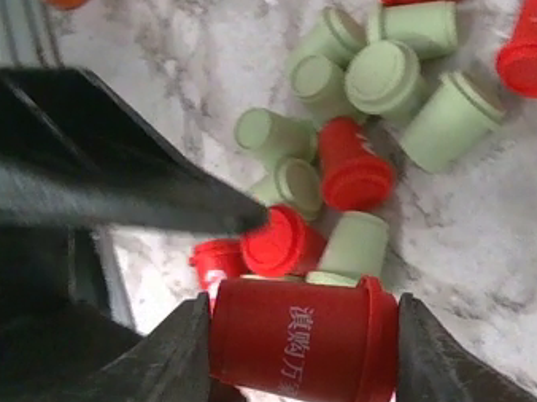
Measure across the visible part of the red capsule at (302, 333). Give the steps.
Actual size ≈ 2.7 cm
Edge pixels: (302, 282), (302, 401)
Apparent size = 401 - 282 = 119 px
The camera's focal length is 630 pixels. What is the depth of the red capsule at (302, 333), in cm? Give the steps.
Depth = focal length × actual size / apparent size = 630 × 2.7 / 119 = 14.3 cm
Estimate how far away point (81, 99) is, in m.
0.165
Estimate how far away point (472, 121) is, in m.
0.275
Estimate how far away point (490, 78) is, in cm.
30.5
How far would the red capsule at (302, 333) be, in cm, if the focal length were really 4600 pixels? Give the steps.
Depth = focal length × actual size / apparent size = 4600 × 2.7 / 119 = 104.4 cm
